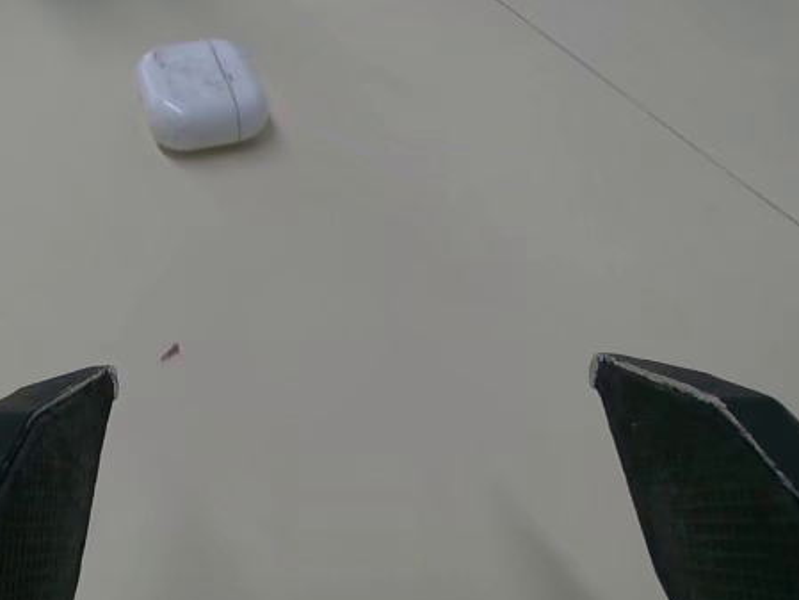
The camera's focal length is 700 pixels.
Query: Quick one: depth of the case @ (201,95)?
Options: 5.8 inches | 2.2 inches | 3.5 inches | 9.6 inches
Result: 9.6 inches
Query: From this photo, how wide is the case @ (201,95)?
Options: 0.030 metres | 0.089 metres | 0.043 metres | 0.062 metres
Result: 0.043 metres
